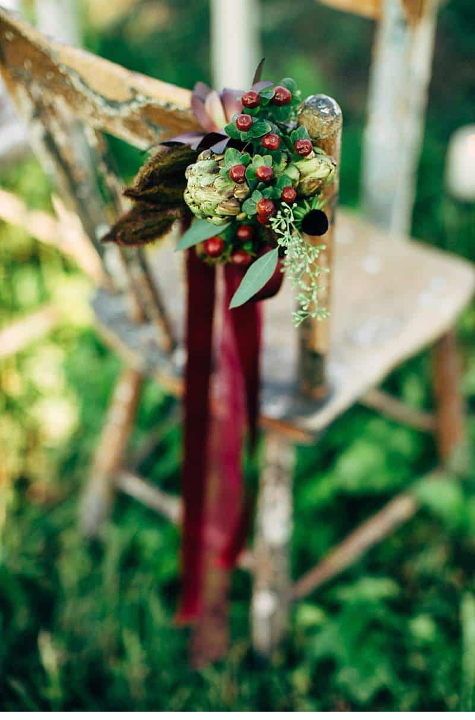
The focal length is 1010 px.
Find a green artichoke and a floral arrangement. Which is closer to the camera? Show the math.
Green artichoke: pixel (213, 190), depth ≈ 60.6 cm
Floral arrangement: pixel (250, 249), depth ≈ 69.2 cm
Comparison: 60.6 < 69.2
Closer to the camera: green artichoke
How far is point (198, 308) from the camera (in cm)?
77.4
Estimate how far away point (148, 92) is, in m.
0.69
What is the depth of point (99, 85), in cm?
70.9
